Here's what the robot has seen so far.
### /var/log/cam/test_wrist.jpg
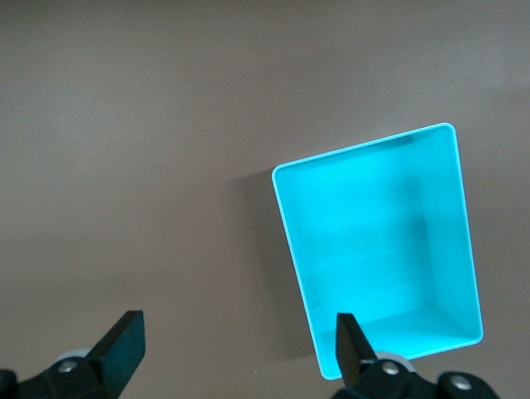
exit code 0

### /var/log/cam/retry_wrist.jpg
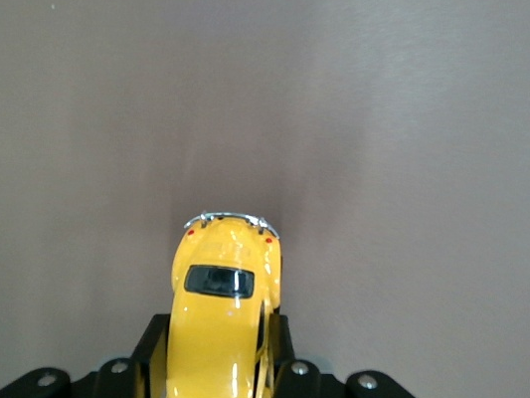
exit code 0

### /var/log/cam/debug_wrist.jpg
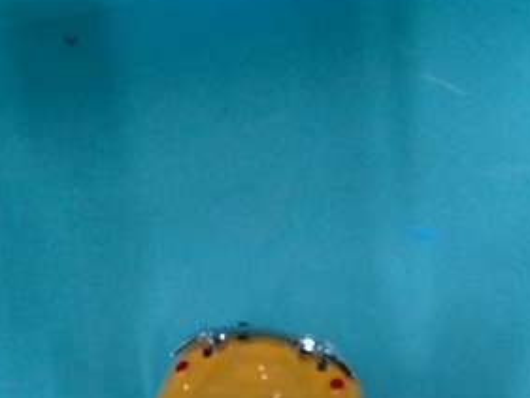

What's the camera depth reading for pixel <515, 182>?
Pixel <515, 182> appears at a camera distance of 14.9 centimetres.

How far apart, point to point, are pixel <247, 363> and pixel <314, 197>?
The real-world distance between pixel <247, 363> and pixel <314, 197> is approximately 3.8 centimetres.

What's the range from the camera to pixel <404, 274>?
From where the picture was taken, pixel <404, 274> is about 15.5 centimetres away.

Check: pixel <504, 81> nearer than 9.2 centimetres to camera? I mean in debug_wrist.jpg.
No.

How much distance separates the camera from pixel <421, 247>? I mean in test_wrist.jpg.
The camera sees pixel <421, 247> at a depth of 54.1 centimetres.

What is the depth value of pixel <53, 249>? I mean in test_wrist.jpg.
The depth of pixel <53, 249> is 52.5 centimetres.

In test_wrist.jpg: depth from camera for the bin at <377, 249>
Judging by eye, the bin at <377, 249> is 54.0 centimetres from the camera.

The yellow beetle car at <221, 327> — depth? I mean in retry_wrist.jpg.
The yellow beetle car at <221, 327> lies at roughly 14.2 centimetres from the camera.

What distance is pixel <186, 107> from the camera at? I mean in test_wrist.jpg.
Pixel <186, 107> lies at roughly 49.4 centimetres from the camera.

